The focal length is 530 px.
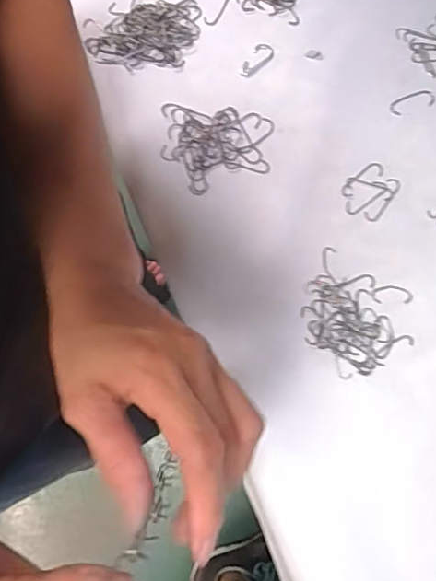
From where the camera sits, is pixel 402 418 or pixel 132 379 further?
pixel 402 418

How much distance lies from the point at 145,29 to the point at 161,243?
0.633 ft

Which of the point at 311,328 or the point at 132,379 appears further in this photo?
the point at 311,328

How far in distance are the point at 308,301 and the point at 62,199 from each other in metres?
0.226

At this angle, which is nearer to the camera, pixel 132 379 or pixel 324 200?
pixel 132 379

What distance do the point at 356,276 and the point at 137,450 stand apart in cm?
25.2

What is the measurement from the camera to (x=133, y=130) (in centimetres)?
44.4

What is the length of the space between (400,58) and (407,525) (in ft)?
1.243

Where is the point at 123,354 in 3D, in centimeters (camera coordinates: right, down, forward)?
(-3.9, 2.5, 23.2)

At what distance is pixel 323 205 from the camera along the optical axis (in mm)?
435

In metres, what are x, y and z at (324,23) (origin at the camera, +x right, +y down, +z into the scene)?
(0.096, -0.242, 0.445)

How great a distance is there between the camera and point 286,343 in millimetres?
428

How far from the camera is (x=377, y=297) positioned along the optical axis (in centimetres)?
42.7

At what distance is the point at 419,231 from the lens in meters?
0.431

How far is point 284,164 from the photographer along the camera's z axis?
1.438 feet

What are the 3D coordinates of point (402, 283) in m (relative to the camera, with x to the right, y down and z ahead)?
(0.150, -0.007, 0.426)

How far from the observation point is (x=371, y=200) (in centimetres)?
43.4

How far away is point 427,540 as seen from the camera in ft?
1.354

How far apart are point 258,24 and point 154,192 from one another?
0.600 ft

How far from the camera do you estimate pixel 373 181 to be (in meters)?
0.435

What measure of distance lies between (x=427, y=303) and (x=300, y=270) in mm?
105
